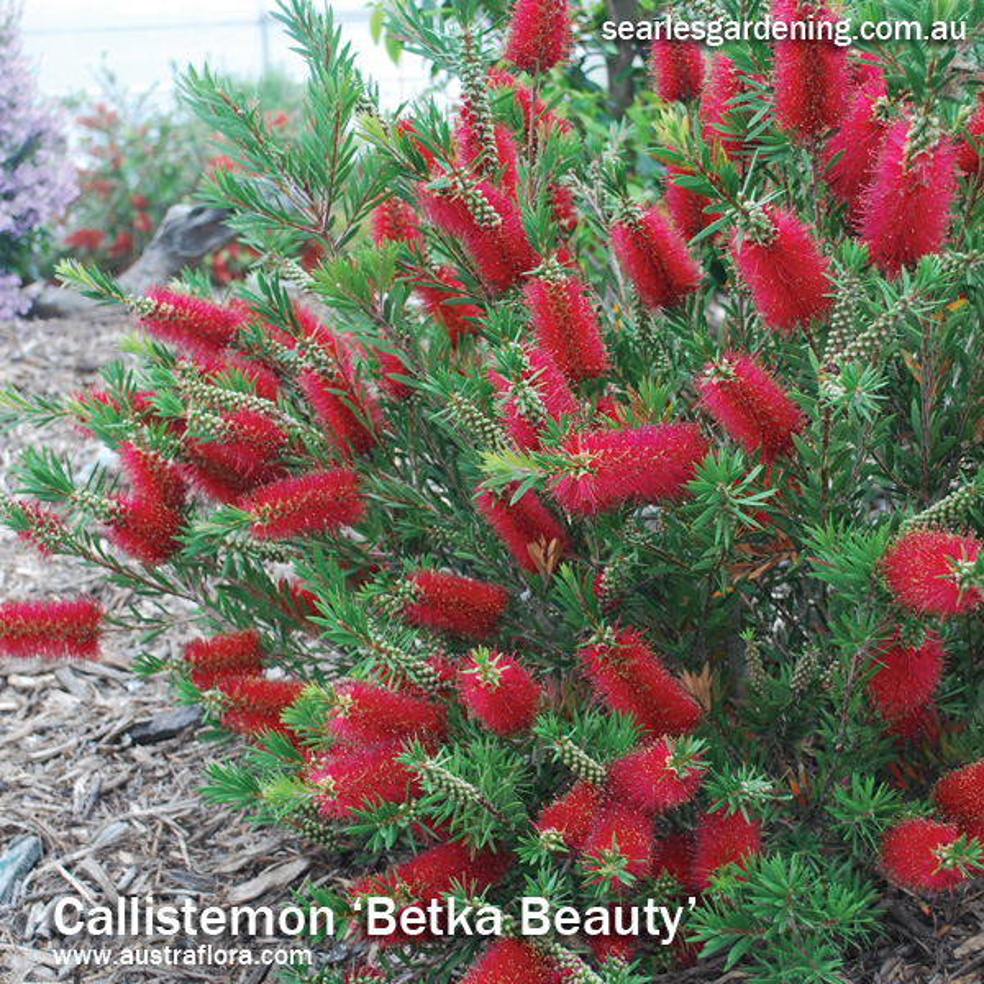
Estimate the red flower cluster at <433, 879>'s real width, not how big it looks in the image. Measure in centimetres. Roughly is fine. Approximately 5 centimetres.
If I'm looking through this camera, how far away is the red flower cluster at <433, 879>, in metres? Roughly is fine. The camera is 0.99 metres from the red flower cluster at <433, 879>.
